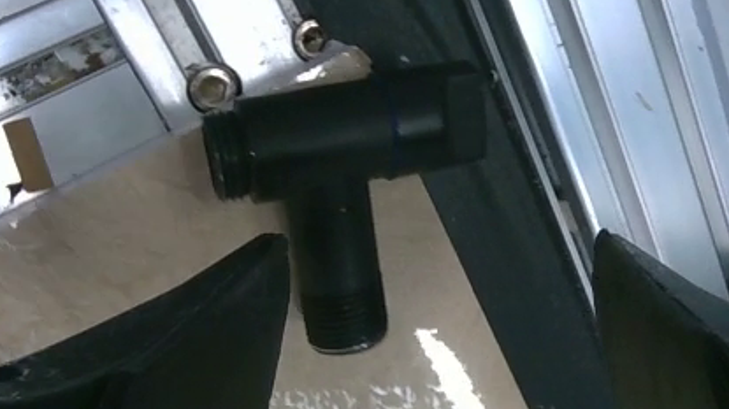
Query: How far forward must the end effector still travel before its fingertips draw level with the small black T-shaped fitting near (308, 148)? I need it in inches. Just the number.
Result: 0.6
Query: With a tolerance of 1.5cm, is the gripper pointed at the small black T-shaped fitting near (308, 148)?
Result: No.
